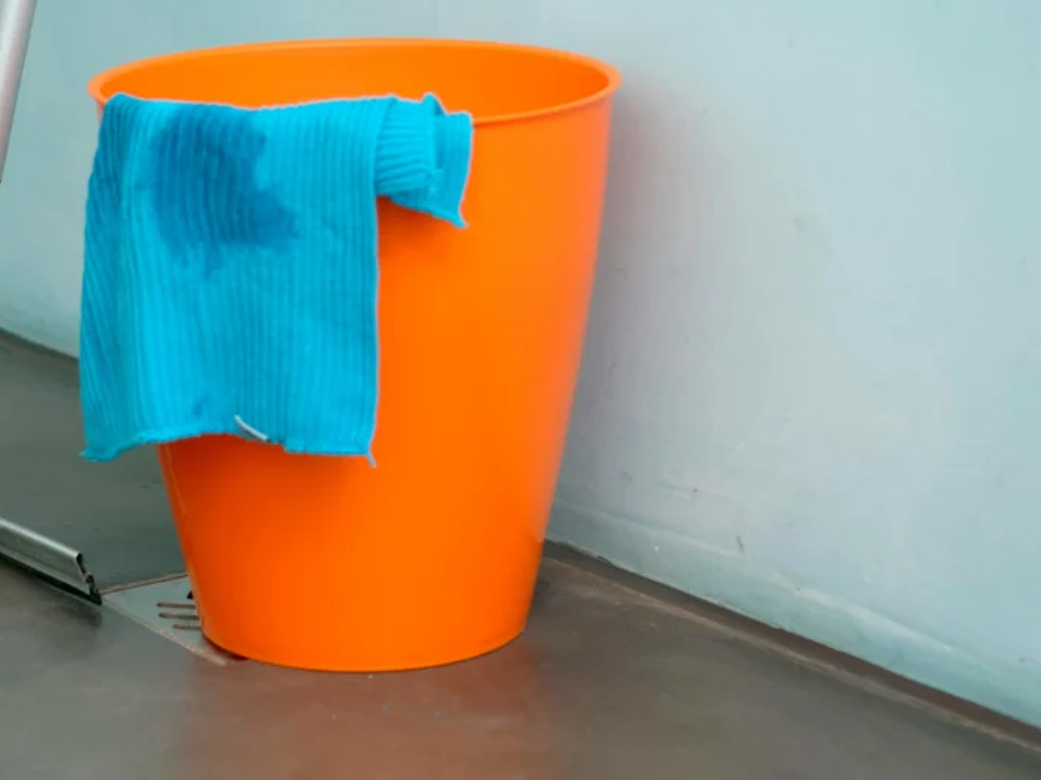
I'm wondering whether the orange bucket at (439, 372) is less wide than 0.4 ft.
No.
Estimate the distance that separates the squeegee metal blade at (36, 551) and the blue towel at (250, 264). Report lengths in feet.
1 ft.
